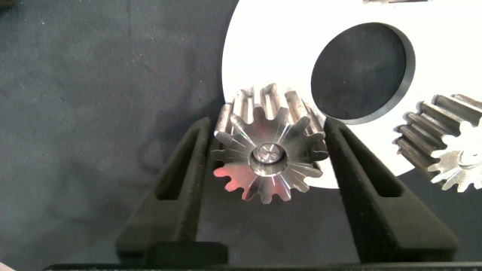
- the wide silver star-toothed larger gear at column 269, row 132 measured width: 0.049 m
